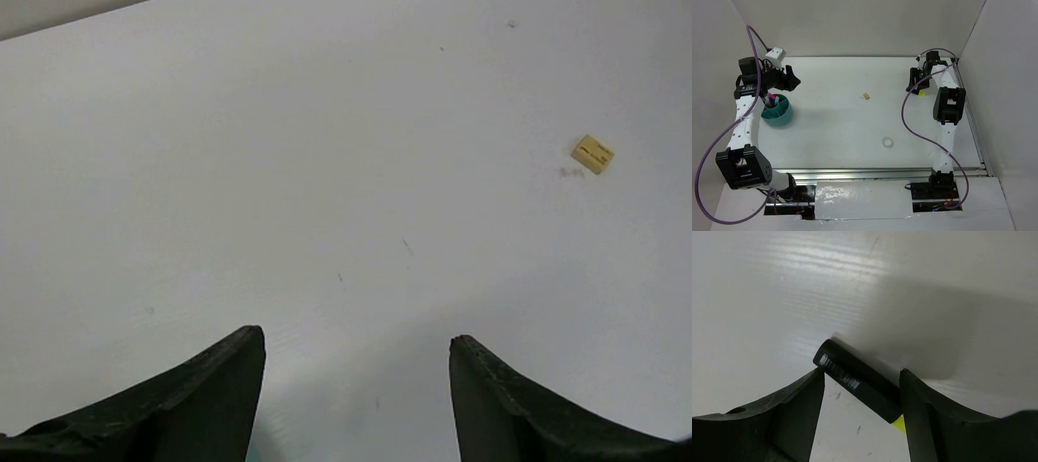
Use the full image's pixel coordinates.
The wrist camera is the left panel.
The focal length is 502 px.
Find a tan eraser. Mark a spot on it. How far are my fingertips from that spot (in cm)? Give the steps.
Where the fingertips would meet: pixel (353, 341), depth ≈ 14.9 cm
Tan eraser: pixel (590, 152), depth ≈ 46.1 cm
Forward = object depth - fingertip depth = 46.1 - 14.9 = 31.2 cm
Right of the fingertips ≈ 20.7 cm
Down from the fingertips ≈ -14.0 cm
Distance = √(forward² + right² + down²) = √(31.2² + 20.7² + (-14.0)²) = 40.0 cm
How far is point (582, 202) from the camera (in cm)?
46.1
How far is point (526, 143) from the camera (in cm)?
47.0
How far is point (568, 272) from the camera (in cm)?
44.1
